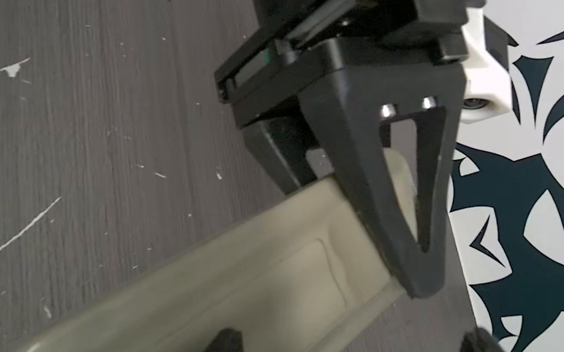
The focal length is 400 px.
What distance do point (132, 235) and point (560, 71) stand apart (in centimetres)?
63.6

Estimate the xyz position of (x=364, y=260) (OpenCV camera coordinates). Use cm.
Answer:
(2.8, 2.6, 13.3)

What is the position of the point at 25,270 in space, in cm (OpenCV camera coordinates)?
(-16.6, 5.5, 31.3)

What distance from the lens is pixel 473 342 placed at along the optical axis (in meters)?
0.088

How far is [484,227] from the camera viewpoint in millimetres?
672

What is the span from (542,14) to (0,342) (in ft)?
2.461

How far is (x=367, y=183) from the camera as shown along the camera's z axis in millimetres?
122

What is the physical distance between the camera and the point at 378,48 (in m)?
0.118

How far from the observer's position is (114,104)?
0.372 meters

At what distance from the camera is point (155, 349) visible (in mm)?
103

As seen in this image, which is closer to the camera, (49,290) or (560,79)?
(49,290)

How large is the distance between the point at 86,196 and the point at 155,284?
26.4 centimetres

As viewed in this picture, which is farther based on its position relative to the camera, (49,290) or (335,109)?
(49,290)

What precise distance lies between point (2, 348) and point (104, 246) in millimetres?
77

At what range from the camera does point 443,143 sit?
139 millimetres

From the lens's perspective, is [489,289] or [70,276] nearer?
[70,276]

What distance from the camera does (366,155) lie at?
11.9 cm
